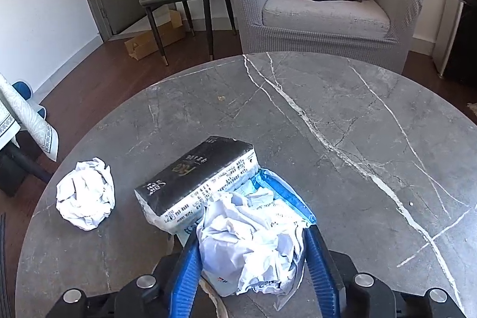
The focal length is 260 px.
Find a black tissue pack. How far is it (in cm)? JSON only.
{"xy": [198, 181], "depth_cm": 14.0}
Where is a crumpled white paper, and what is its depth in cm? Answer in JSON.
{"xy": [251, 247], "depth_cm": 9.8}
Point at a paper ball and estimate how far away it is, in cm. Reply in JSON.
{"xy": [86, 194], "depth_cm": 15.7}
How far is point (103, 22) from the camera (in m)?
1.756
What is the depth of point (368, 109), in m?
0.228
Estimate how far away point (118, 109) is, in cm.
26.7
